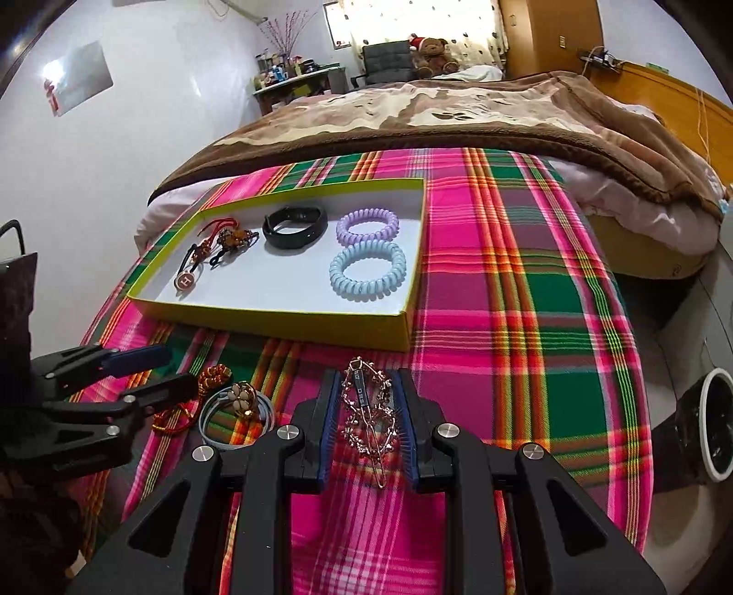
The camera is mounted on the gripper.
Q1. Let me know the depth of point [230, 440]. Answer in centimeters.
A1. 13.9 centimetres

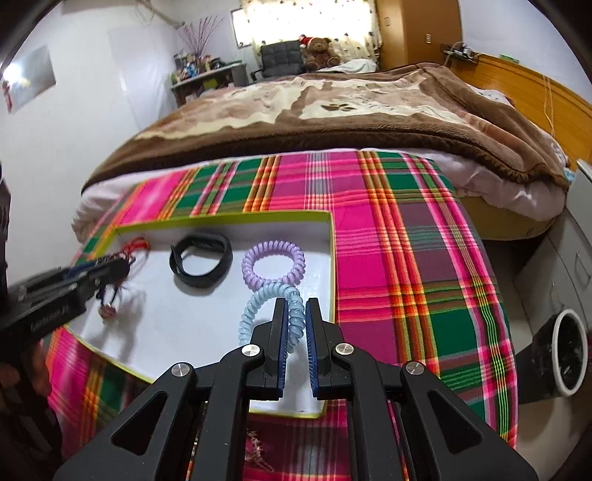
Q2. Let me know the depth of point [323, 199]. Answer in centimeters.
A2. 24.8 centimetres

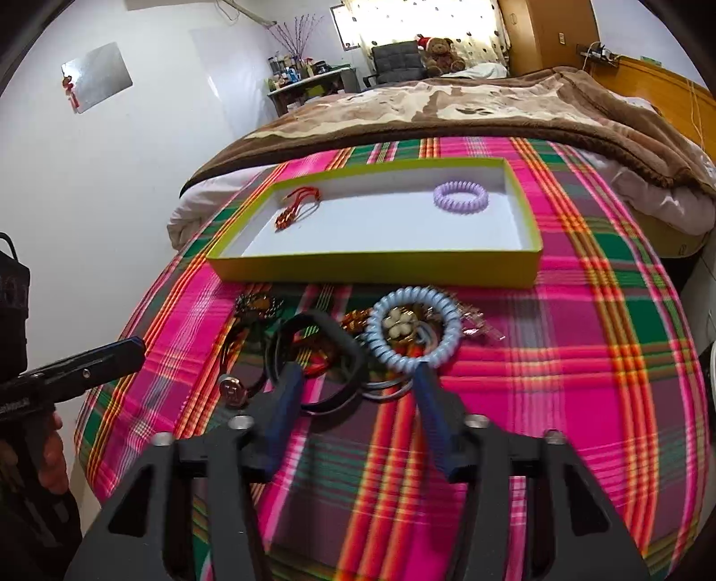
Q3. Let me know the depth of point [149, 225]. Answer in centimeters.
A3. 114.0 centimetres

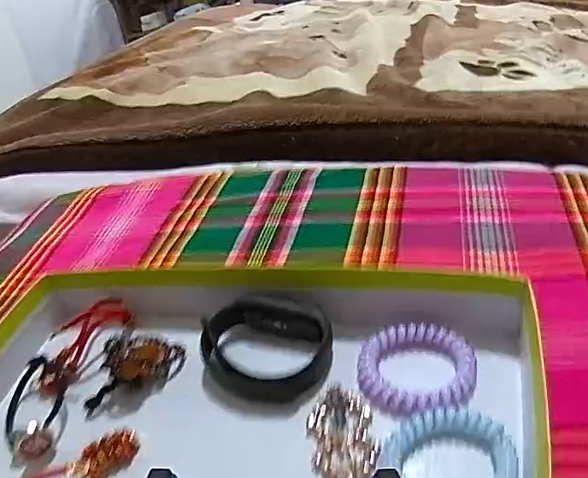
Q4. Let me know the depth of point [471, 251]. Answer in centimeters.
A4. 29.9 centimetres

